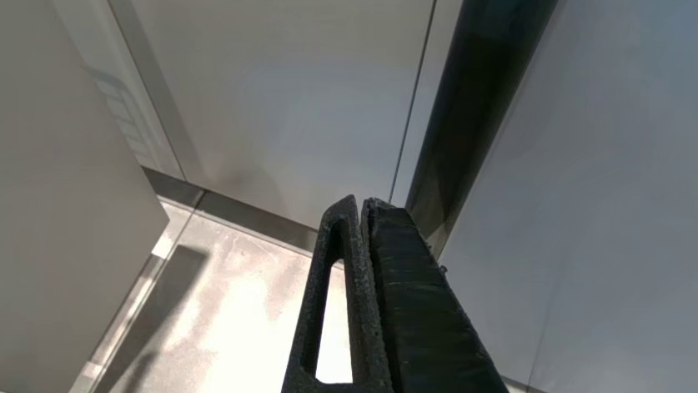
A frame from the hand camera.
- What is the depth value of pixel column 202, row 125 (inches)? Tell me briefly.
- In camera coordinates, pixel column 202, row 125 has a depth of 26.9 in.
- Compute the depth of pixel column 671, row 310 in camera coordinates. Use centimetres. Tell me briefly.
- The range from the camera to pixel column 671, row 310 is 48.4 cm.
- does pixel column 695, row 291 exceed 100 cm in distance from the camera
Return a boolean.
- false
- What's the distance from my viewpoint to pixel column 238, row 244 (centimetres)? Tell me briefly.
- Seen from the camera, pixel column 238, row 244 lies at a depth of 90.6 cm.
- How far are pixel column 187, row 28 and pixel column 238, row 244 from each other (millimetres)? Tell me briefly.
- Going straight from pixel column 187, row 28 to pixel column 238, row 244 covers 447 mm.
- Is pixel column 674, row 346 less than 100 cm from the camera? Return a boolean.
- true
